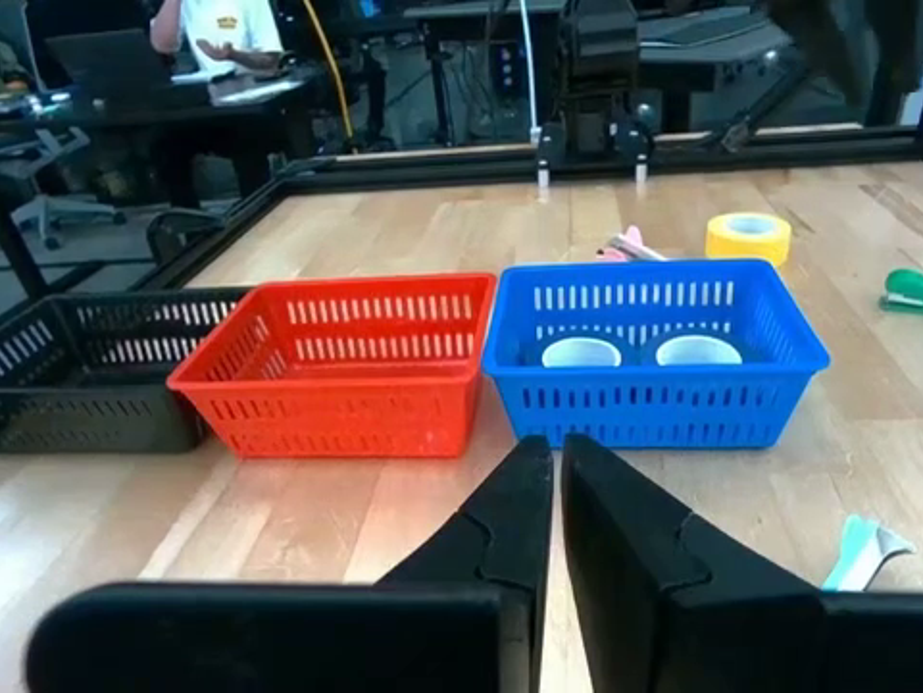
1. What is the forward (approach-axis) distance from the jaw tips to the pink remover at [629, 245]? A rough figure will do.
approx. 15 inches
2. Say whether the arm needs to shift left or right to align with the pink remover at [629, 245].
right
